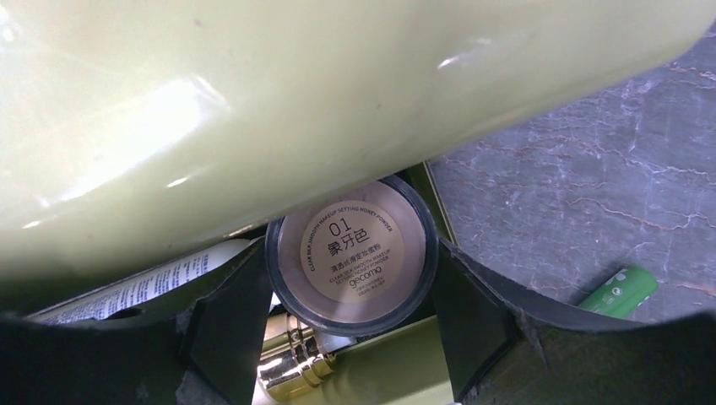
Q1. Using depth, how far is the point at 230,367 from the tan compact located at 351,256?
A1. Around 4.9 centimetres.

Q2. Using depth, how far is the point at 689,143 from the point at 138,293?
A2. Around 30.7 centimetres.

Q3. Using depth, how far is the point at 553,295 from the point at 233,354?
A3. Around 19.4 centimetres.

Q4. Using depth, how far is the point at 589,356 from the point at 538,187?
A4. Around 18.8 centimetres.

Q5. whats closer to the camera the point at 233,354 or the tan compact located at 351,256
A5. The point at 233,354.

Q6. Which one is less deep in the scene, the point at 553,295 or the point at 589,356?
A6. The point at 589,356.

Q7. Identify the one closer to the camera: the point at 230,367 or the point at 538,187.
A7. The point at 230,367.

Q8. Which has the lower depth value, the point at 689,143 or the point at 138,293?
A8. The point at 138,293.

